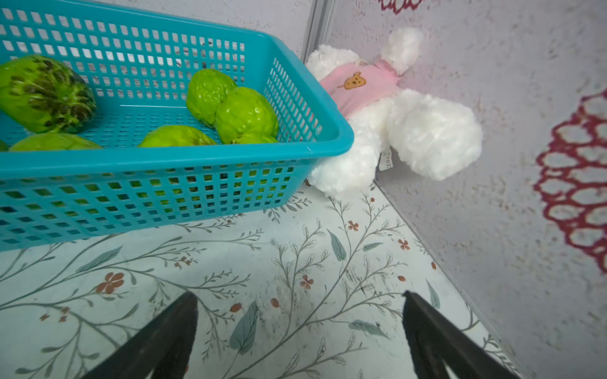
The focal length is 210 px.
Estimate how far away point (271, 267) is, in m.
0.20
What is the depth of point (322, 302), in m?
0.19
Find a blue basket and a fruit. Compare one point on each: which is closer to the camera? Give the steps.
Blue basket: at (70, 195), depth ≈ 13.5 cm
Fruit: at (209, 87), depth ≈ 28.6 cm
Comparison: 13.5 < 28.6
Closer: blue basket
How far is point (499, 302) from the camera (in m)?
0.23
